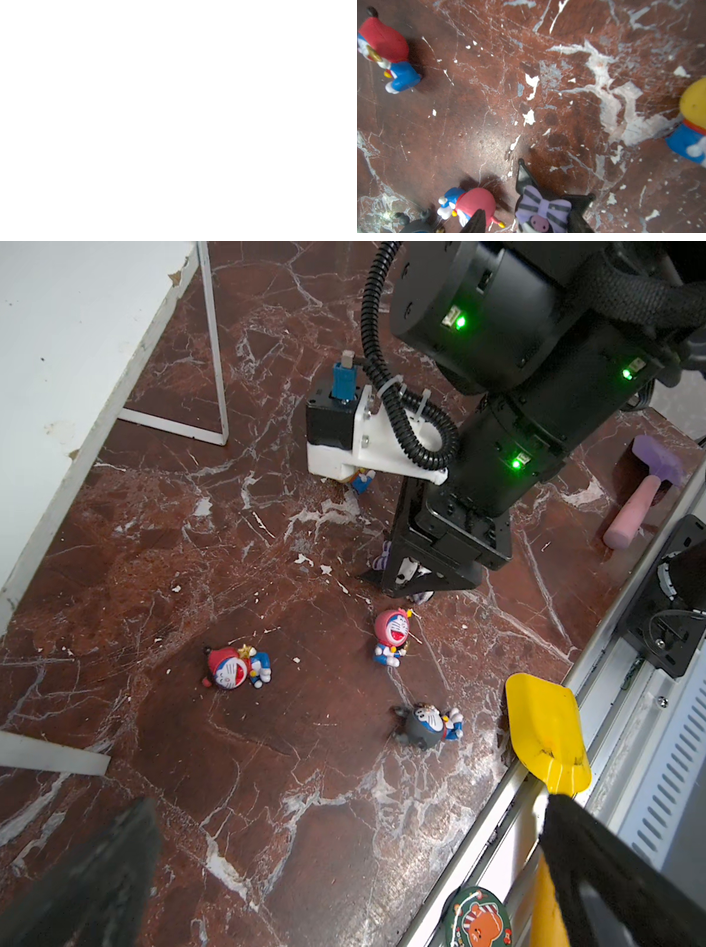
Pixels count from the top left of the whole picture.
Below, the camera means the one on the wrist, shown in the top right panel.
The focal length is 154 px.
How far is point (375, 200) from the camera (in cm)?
17.0
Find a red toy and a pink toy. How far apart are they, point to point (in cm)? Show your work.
Red toy: pixel (384, 50), depth ≈ 10.5 cm
Pink toy: pixel (472, 204), depth ≈ 11.2 cm
Offset in the image plane ≈ 11.7 cm
Depth offset = 11.2 - 10.5 = 0.7 cm
Straight-line distance = √(offset in the image plane² + depth offset²) = √(11.7² + 0.7²) = 11.7 cm
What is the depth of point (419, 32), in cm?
12.3
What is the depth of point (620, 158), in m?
0.107
